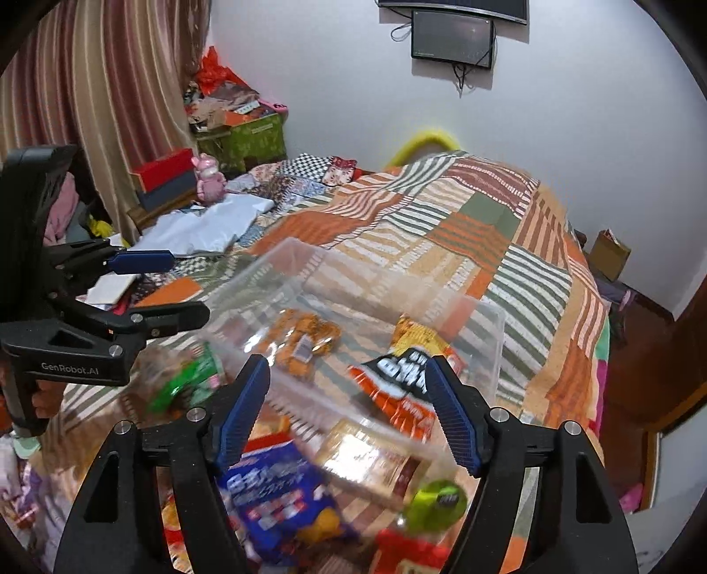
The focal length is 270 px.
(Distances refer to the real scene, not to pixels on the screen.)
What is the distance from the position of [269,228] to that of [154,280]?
1.307 ft

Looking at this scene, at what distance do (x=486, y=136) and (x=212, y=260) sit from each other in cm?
135.0

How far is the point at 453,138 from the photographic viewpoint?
1185 millimetres

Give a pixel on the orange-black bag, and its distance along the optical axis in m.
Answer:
(404, 375), 0.202 m

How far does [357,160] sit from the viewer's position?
1.538 metres

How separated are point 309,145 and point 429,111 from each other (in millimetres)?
813

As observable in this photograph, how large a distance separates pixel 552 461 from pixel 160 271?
260 millimetres

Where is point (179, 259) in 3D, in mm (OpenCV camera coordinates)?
(-471, -96, 666)

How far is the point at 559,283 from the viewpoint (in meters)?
0.316

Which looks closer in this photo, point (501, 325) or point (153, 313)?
point (153, 313)

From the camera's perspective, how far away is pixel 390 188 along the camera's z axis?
52.7 cm

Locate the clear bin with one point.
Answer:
(491, 349)

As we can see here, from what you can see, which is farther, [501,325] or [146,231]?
[146,231]

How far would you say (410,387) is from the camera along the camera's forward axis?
0.649ft

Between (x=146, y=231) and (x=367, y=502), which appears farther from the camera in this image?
(x=146, y=231)

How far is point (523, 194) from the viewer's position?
1.551 feet

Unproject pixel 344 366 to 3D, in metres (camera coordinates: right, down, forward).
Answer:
(-0.001, 0.074, 0.271)

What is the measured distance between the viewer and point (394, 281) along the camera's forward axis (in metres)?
0.304

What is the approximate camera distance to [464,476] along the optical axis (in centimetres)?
18.0
